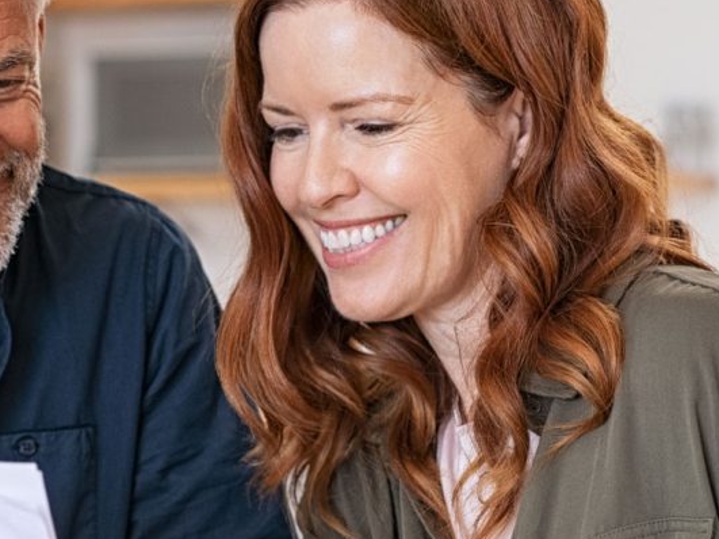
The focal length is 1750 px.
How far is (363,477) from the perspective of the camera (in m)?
1.73

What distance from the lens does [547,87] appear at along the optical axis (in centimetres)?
153

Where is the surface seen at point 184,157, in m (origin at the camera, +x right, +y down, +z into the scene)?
(-0.42, -0.27, 4.24)

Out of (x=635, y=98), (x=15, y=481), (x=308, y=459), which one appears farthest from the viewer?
(x=635, y=98)

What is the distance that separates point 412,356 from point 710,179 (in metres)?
2.44

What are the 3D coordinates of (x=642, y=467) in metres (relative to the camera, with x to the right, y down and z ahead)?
(0.23, 0.16, 1.46)

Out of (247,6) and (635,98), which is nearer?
(247,6)

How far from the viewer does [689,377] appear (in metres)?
1.44

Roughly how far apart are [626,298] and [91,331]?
0.58m

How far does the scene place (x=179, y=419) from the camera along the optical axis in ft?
5.94

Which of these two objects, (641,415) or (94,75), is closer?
(641,415)

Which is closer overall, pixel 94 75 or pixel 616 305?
pixel 616 305

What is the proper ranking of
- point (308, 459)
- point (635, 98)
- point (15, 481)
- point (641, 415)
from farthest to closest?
point (635, 98) → point (308, 459) → point (641, 415) → point (15, 481)

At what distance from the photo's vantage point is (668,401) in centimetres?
144

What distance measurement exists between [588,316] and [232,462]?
47 centimetres

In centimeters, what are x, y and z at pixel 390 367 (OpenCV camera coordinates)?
(3, 10, 172)

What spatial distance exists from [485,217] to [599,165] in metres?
0.11

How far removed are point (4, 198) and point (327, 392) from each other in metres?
0.37

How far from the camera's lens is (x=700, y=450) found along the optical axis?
1417 mm

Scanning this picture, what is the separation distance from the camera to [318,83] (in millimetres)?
1511

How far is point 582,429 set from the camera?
1.49 meters

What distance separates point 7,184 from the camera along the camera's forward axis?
1.67 metres

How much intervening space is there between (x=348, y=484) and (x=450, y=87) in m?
0.44
